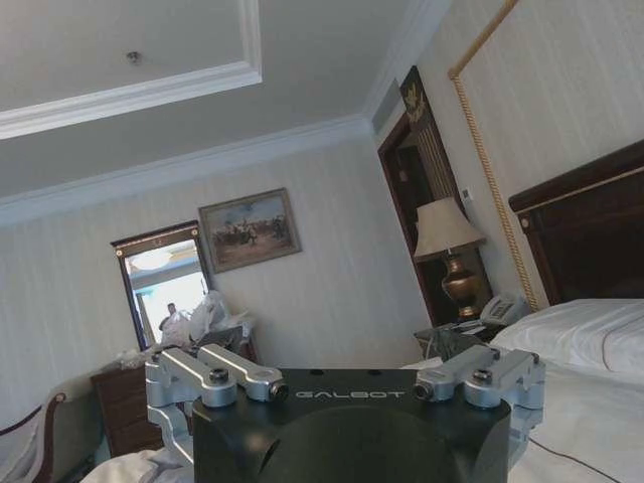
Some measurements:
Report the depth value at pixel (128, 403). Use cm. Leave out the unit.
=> 278
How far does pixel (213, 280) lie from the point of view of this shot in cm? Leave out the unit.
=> 344
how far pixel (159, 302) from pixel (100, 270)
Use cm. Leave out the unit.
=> 59
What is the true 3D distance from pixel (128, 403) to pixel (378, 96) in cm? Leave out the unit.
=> 307
